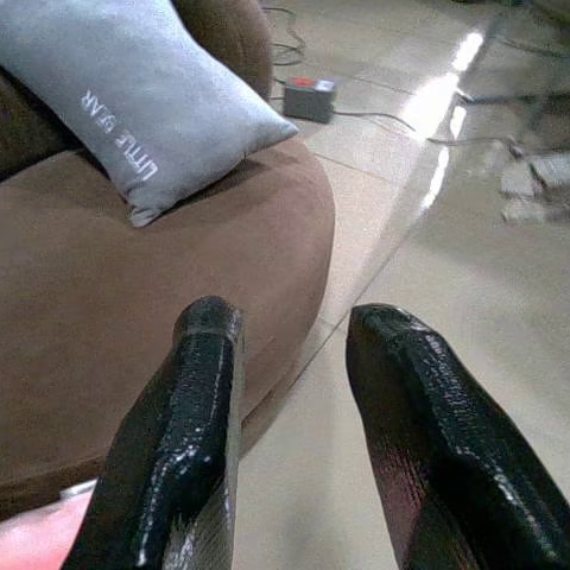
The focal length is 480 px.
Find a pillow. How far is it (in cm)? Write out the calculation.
Location: (160, 112)
Opposite edges: (68, 127), (183, 25)
Size in the image = sqrt((183 - 68)^2 + (127 - 25)^2) = 154 px
True size ≈ 20.1 cm
Distance = focal length * true size / size in the image = 480 * 20.1 / 154 = 62.6 cm
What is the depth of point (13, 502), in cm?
41.8
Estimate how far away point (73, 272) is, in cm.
52.7
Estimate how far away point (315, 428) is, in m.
0.83
